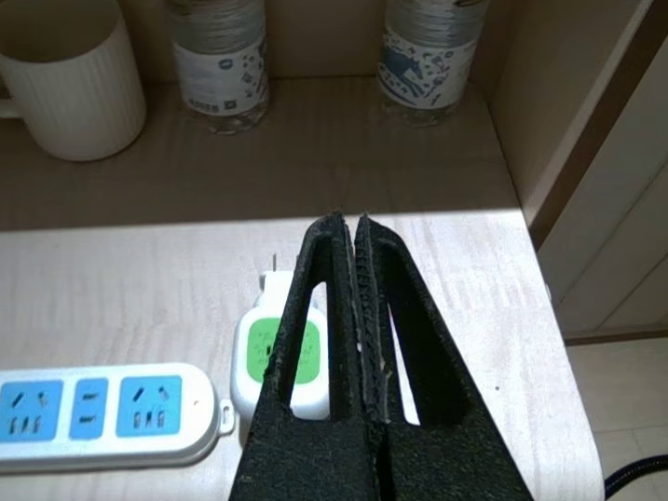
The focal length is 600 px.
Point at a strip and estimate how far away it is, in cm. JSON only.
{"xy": [59, 413], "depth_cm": 33.5}
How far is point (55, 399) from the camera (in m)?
0.339
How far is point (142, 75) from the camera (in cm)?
50.6
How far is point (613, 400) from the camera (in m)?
1.146
